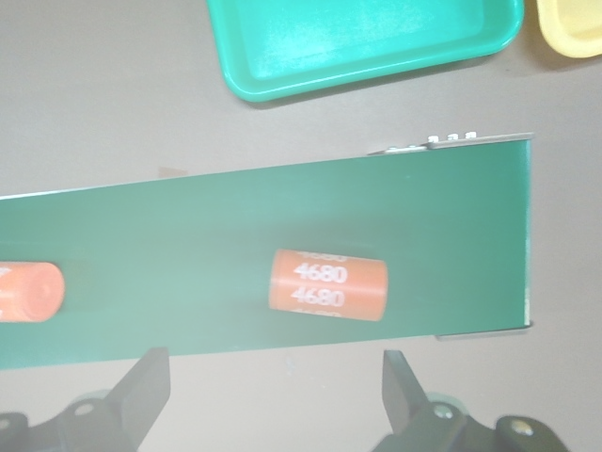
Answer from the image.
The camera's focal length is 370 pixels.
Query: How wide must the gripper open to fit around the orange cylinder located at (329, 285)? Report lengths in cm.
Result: 4.1
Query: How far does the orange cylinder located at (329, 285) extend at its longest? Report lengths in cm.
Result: 8.0
